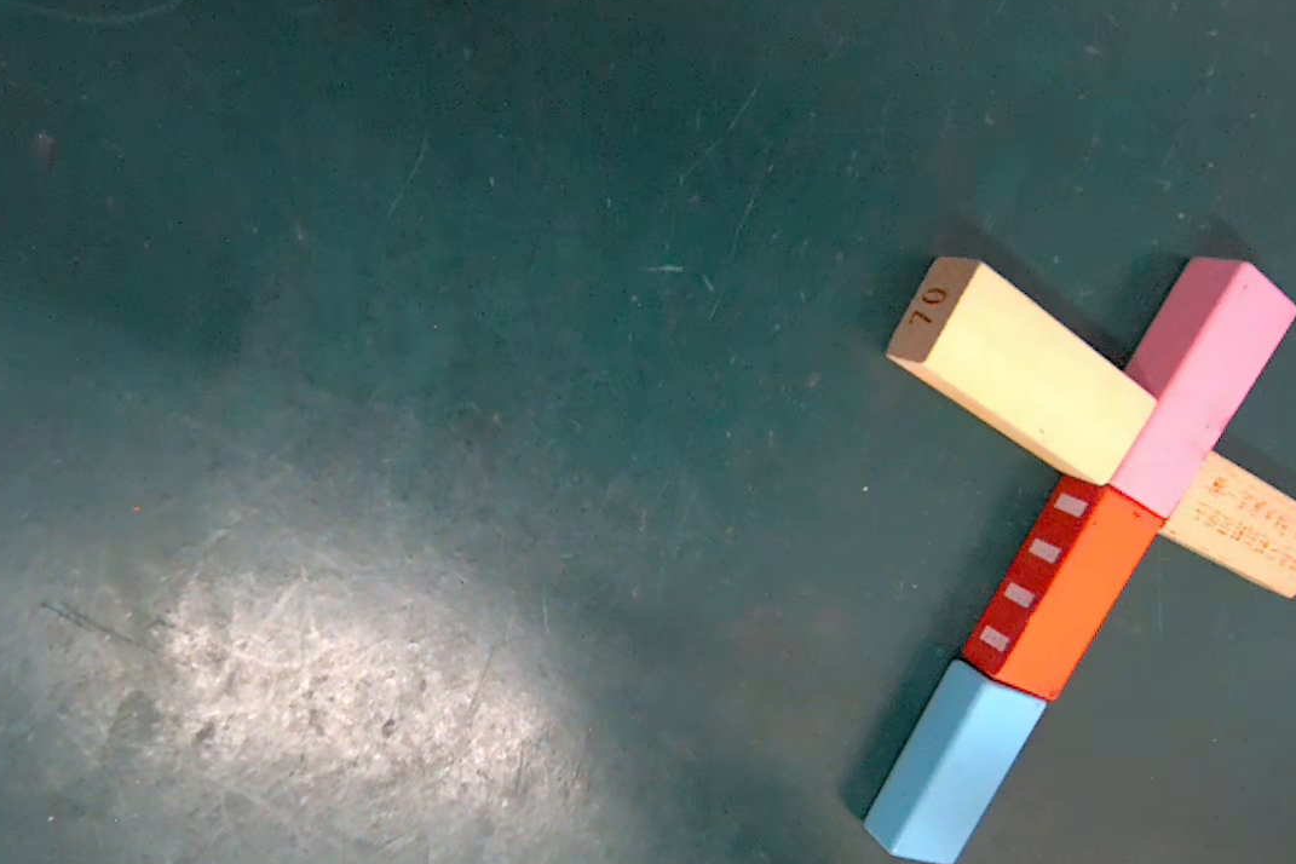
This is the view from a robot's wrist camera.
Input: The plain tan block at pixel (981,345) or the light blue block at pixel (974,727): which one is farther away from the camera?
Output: light blue block
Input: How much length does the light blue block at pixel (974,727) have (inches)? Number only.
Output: 2.1
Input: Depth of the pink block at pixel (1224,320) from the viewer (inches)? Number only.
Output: 8.0
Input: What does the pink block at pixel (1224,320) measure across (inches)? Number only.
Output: 1.2
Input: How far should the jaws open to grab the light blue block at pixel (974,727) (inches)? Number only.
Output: 1.2
